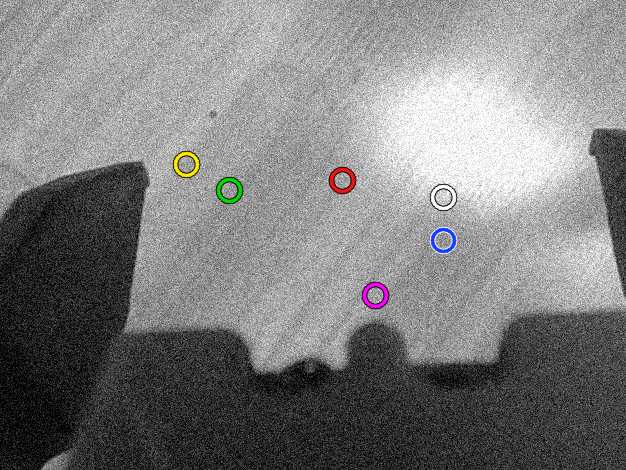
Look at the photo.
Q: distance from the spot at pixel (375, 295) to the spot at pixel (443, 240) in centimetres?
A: The segment joining the spot at pixel (375, 295) and the spot at pixel (443, 240) has a length of 4.8 centimeters.
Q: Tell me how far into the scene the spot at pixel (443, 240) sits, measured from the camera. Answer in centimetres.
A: The camera is separated from the spot at pixel (443, 240) by 31.5 centimeters.
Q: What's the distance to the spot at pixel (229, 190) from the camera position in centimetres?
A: The estimated depth of the spot at pixel (229, 190) from the camera is 30.7 centimeters.
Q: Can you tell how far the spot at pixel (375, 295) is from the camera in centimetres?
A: The spot at pixel (375, 295) is at a depth of 31.2 centimeters.
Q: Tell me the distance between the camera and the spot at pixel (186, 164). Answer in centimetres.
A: The spot at pixel (186, 164) is at a depth of 30.5 centimeters.
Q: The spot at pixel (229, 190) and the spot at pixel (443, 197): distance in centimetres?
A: The spot at pixel (443, 197) lies at a distance from the spot at pixel (229, 190) of about 11.7 centimeters.
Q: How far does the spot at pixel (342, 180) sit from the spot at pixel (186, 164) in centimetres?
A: The 3D distance between the spot at pixel (186, 164) and the spot at pixel (342, 180) comes to 8.2 centimeters.
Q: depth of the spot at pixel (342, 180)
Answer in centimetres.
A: The spot at pixel (342, 180) has a depth from the camera of 31.2 centimeters.
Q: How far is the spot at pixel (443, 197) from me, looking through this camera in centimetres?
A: The spot at pixel (443, 197) appears at a camera distance of 31.6 centimeters.
